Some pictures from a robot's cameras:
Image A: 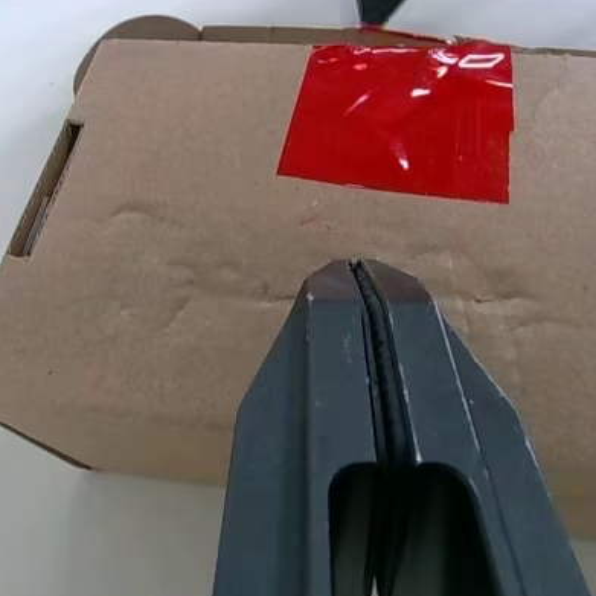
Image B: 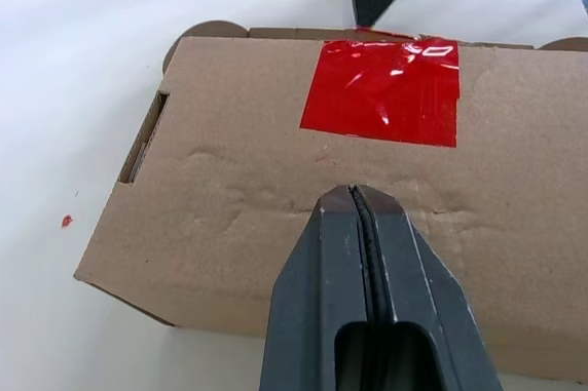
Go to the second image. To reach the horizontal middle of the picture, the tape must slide left.
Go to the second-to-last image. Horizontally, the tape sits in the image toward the right.
